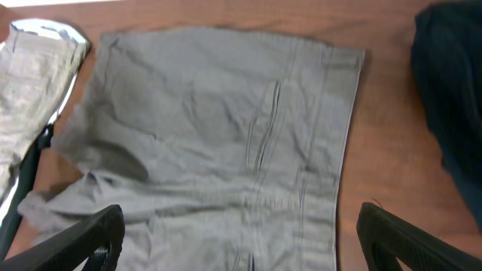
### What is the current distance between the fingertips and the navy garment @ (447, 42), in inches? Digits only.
11.5

